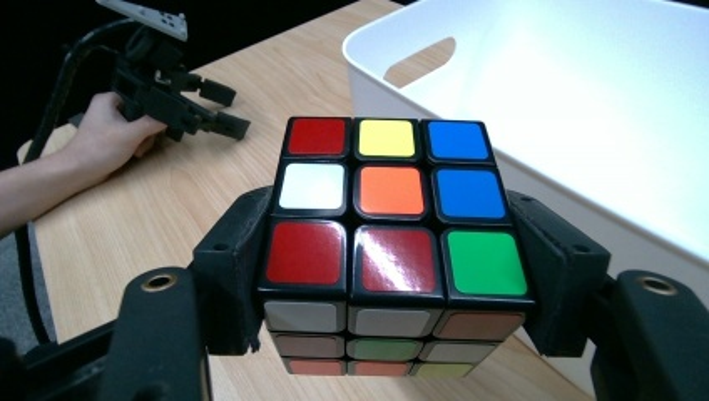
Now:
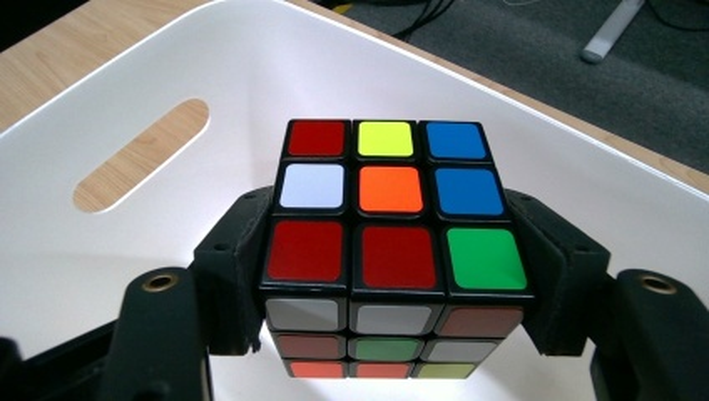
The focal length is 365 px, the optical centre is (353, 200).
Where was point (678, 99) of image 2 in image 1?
out of view
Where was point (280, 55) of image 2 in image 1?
[514, 17]
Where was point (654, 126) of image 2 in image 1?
out of view
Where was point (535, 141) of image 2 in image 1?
out of view
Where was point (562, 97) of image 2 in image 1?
hidden
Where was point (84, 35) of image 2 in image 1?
[305, 40]
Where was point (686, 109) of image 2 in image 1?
out of view
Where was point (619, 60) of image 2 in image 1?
out of view
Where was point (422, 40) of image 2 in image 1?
hidden
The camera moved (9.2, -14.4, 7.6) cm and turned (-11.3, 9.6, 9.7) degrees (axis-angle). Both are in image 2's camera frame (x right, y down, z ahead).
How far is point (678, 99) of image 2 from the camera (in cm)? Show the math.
Same point in image 1: out of view, so can't triangulate
Estimated depth ≈ 112.5 cm
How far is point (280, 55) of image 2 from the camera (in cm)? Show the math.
Same point in image 1: (514, 17)
Lens distortion: small
With the camera's turn undone = (514, 17) rotated by (11.3, -9.6, -9.7) degrees = (421, -93)
Shift in y = -93 - 55 = -148 px
Pixels from centre = -93 - 200 = -293 px
Depth = (focal length · move down - pixels from centre · move ahead) / shift = (365 · (-14.4) - (-293) · 7.6) / (-148) = (-5256 - (-2226.8)) / (-148) = -3029.2 / (-148) = 20.5 cm
